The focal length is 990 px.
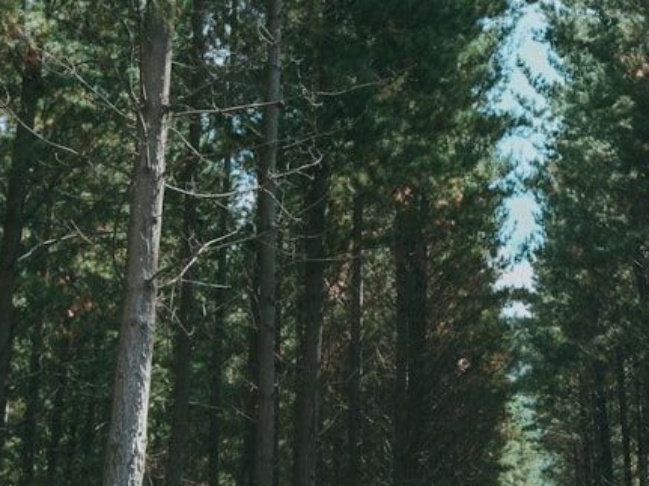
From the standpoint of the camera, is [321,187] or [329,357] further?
[329,357]

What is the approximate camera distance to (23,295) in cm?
1650

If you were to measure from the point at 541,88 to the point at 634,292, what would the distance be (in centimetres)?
505

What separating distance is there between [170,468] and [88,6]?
583 cm

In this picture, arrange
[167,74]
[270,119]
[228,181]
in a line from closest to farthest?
1. [167,74]
2. [270,119]
3. [228,181]

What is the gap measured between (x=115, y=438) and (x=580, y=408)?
25.4m

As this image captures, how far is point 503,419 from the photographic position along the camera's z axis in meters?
22.2

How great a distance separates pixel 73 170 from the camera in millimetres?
14038

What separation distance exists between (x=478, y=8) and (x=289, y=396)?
1326 centimetres

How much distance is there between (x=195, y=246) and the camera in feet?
40.4

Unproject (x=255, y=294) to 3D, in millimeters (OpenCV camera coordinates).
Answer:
(-923, 714, 14583)

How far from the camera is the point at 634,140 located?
19376 mm

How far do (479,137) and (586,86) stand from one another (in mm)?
7828

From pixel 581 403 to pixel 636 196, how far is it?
12.1 meters

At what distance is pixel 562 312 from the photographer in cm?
2392

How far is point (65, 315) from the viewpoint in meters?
16.7

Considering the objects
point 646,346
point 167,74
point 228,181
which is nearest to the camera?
point 167,74

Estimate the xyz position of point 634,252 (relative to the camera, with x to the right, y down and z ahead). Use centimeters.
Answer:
(619, 21, 1918)

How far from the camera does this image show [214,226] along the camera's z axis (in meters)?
15.1

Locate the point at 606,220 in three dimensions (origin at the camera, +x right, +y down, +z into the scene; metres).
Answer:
(5.86, -0.45, 20.06)

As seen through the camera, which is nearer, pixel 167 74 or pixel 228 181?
pixel 167 74

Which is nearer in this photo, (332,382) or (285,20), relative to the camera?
(285,20)

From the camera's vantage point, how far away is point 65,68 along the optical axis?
964 cm
